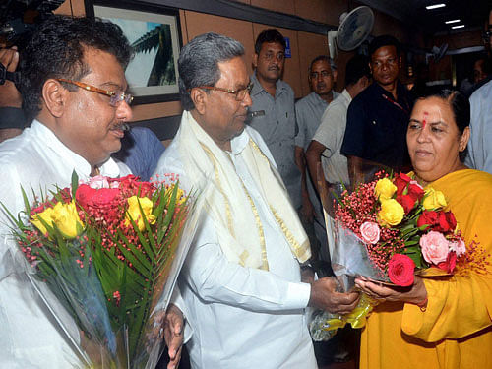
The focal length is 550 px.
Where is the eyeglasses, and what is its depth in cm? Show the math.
Position in the image: (109, 93)
Endpoints: (57, 78), (132, 100)
Apparent size = √((132 - 57)² + (100 - 78)²) = 78 px
True size ≈ 17.8 cm
Distance = focal length × true size / apparent size = 550 × 17.8 / 78 = 125.5 cm
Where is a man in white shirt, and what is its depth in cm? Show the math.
Position in the image: (337, 127)
Endpoints: (318, 189), (359, 55)
Apparent size = √((359 - 318)² + (189 - 55)²) = 140 px
True size ≈ 67.8 cm
Distance = focal length × true size / apparent size = 550 × 67.8 / 140 = 266.4 cm
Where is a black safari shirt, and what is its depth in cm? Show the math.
Position in the image: (379, 126)
Endpoints: (373, 160), (384, 89)
Apparent size = √((384 - 373)² + (160 - 89)²) = 72 px
True size ≈ 31.4 cm
Distance = focal length × true size / apparent size = 550 × 31.4 / 72 = 239.9 cm
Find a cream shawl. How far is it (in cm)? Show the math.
Position in the image: (237, 196)
Endpoints: (182, 117), (300, 261)
Apparent size = √((300 - 182)² + (261 - 117)²) = 186 px
True size ≈ 48.3 cm
Distance = focal length × true size / apparent size = 550 × 48.3 / 186 = 142.8 cm
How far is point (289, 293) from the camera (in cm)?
135.7
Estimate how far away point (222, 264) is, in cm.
131.8
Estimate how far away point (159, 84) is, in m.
2.222
